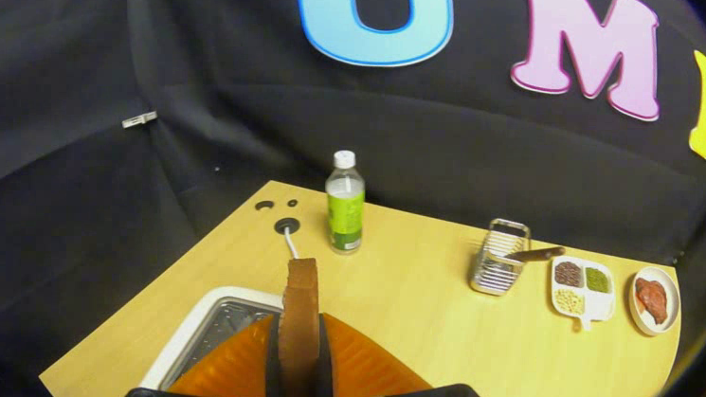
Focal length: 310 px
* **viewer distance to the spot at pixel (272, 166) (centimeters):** 79.6
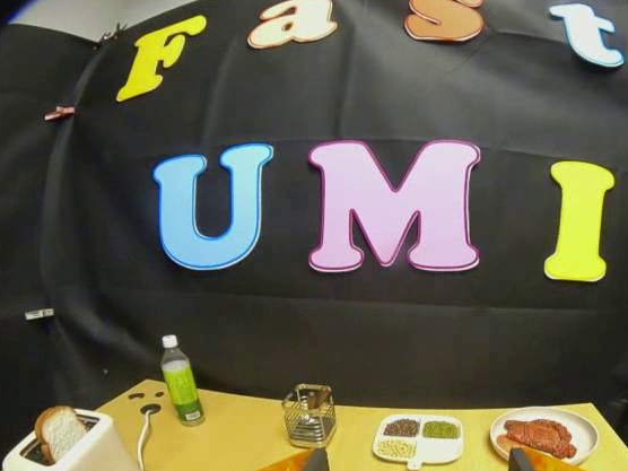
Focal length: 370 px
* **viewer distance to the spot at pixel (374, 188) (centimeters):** 75.2
